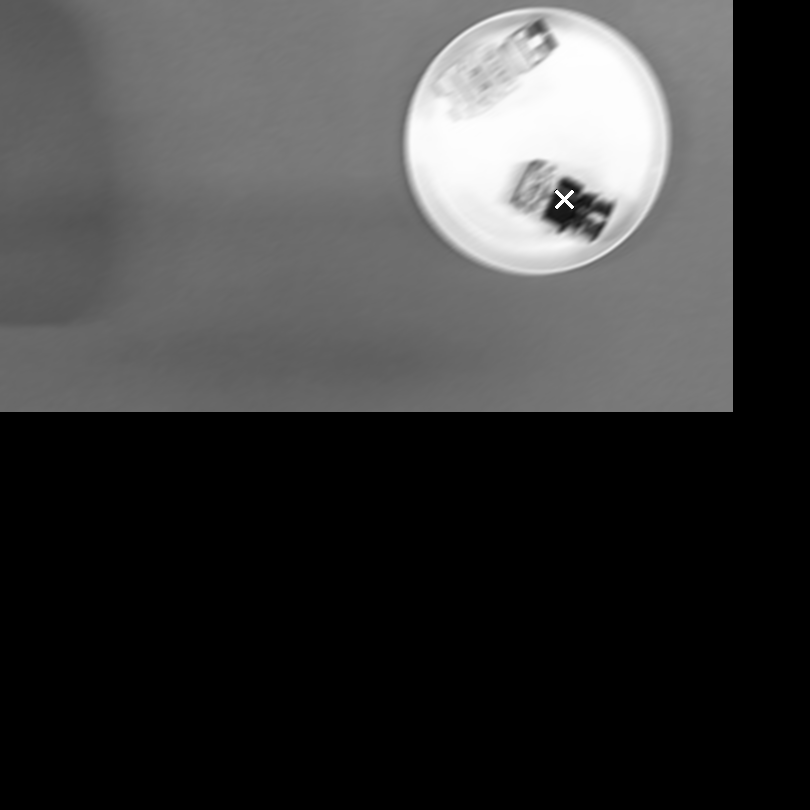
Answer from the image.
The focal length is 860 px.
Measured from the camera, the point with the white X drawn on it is 60.3 cm away.
